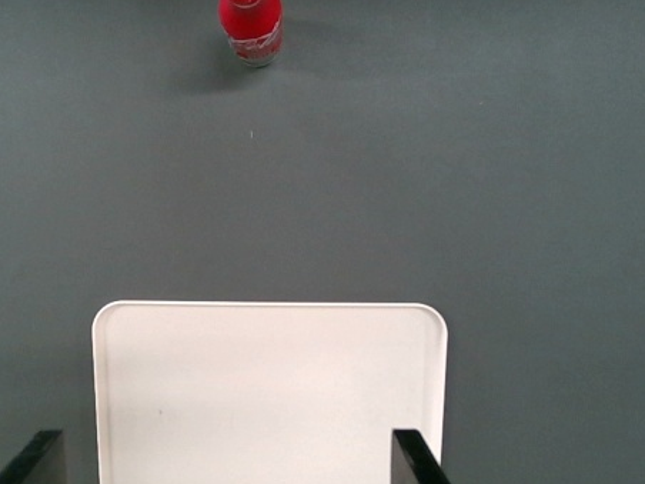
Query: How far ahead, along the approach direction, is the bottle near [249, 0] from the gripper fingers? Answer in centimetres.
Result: 25.7 cm in the pointing direction.
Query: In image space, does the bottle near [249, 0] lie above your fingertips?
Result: Yes.
